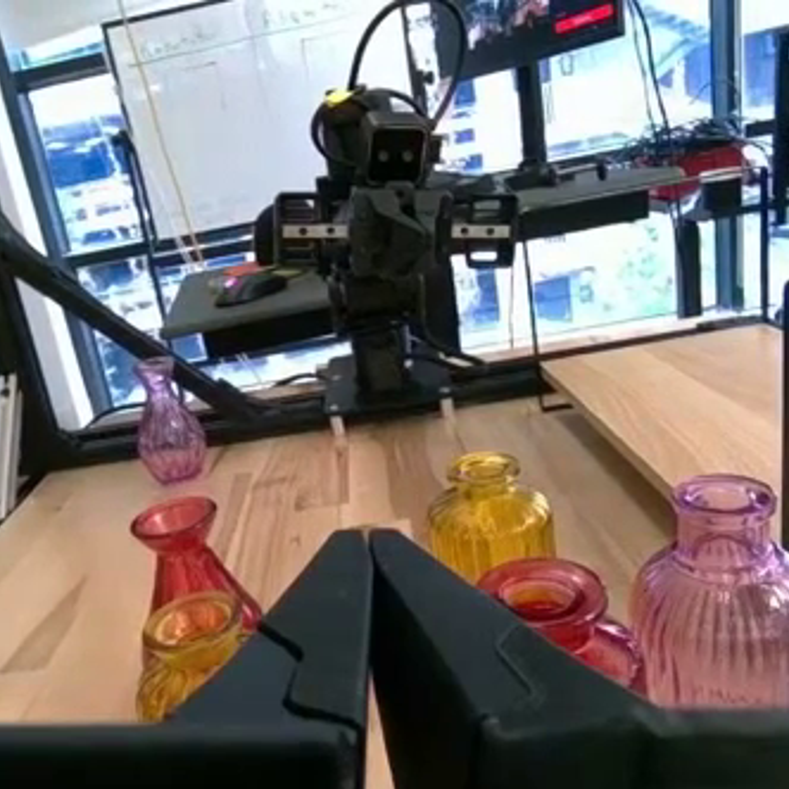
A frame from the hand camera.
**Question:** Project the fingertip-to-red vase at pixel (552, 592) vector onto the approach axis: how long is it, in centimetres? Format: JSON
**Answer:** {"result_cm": 8.6}

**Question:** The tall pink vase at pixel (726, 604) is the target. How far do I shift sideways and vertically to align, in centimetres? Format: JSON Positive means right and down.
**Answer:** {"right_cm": 12.3, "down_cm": 8.0}

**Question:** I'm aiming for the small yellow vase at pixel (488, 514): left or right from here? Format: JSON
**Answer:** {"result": "right"}

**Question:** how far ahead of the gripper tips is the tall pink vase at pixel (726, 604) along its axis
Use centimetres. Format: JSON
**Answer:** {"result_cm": 10.9}

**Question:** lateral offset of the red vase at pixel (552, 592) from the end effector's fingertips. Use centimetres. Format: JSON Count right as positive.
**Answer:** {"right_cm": 5.9}

